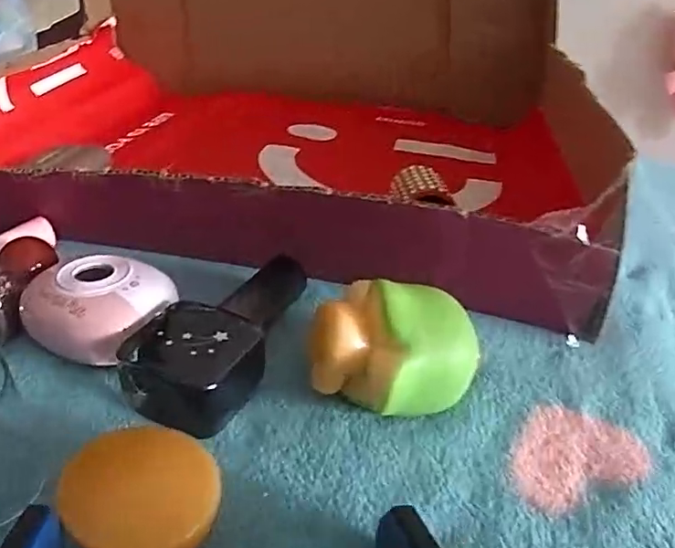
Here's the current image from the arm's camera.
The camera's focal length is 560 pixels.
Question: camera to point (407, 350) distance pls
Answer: 14.2 cm

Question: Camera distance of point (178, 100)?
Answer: 44.4 cm

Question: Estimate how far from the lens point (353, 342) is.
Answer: 14.6 cm

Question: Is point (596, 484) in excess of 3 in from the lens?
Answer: yes

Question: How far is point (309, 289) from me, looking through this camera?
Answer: 20.9 cm

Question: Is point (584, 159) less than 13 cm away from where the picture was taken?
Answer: no

